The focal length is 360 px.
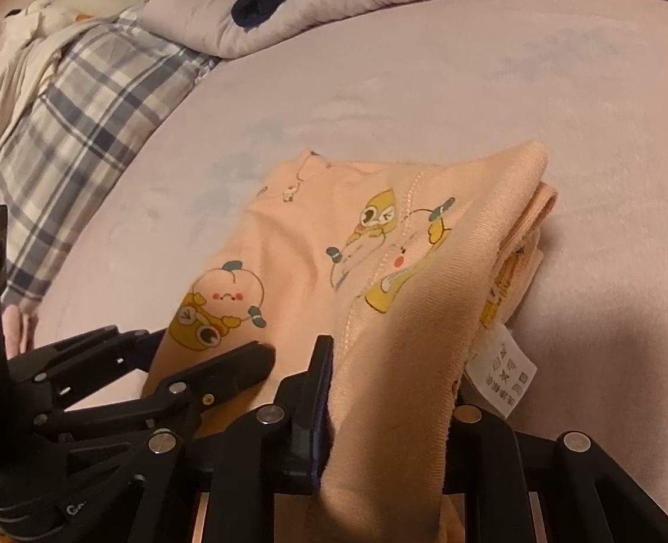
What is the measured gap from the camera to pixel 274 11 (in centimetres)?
44.8

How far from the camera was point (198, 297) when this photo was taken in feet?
0.501

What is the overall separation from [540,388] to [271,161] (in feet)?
0.830

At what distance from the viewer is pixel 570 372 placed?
0.345 feet

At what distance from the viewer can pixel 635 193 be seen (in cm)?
12.0

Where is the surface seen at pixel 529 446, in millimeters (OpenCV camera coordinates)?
(42, 40, 66)

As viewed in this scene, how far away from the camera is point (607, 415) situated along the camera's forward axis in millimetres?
90

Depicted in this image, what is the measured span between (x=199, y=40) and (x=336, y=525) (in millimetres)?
707

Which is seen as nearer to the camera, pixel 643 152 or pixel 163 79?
pixel 643 152

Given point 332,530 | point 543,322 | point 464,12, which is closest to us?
point 332,530

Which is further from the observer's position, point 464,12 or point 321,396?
point 464,12

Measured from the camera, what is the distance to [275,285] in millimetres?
155

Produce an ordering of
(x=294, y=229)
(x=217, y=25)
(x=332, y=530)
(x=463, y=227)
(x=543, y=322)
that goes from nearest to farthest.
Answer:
(x=332, y=530), (x=463, y=227), (x=543, y=322), (x=294, y=229), (x=217, y=25)

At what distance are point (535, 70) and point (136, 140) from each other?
1.906ft

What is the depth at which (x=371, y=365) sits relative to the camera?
8.0cm

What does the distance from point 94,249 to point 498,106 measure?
487 millimetres

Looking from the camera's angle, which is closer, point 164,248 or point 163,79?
point 164,248

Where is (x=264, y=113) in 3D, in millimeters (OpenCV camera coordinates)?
(-77, -163, 353)

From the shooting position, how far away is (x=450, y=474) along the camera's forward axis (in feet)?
0.214

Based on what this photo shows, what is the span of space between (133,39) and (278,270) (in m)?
0.656

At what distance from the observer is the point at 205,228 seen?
281mm

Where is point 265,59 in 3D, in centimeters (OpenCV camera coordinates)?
(-11.2, -31.3, 47.4)

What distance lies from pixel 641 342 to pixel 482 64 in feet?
0.724
